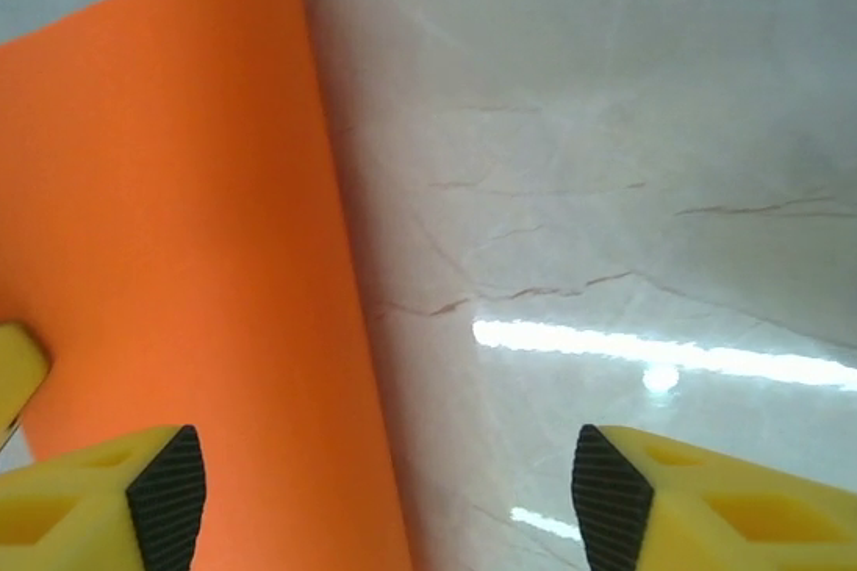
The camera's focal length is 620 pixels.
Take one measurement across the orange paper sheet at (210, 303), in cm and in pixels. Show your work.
True span ≈ 7.7 cm
Endpoints: (40, 336), (352, 276)
Span in the image = √((352 - 40)² + (336 - 276)²) = 318 px
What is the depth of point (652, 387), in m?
0.12
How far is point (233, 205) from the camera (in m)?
0.13
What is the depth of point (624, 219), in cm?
11.7
